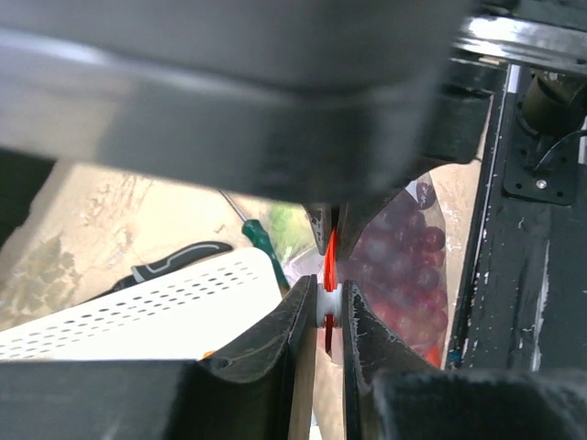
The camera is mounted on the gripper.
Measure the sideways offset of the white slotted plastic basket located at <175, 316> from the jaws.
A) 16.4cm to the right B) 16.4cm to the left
B) 16.4cm to the left

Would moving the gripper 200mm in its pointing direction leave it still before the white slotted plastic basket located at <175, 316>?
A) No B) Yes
A) No

